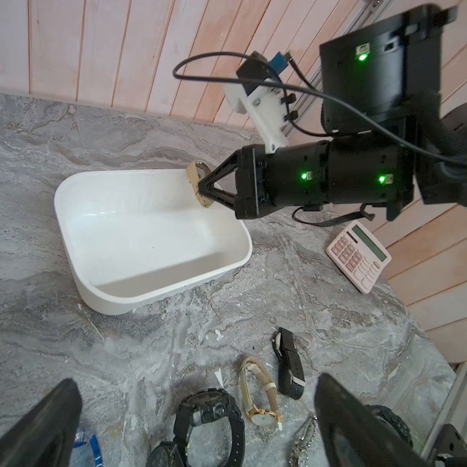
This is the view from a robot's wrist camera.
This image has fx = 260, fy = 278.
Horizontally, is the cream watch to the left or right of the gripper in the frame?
right
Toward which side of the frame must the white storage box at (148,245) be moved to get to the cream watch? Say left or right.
right
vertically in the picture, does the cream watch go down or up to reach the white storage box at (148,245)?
up
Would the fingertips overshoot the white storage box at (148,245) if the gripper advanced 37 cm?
yes
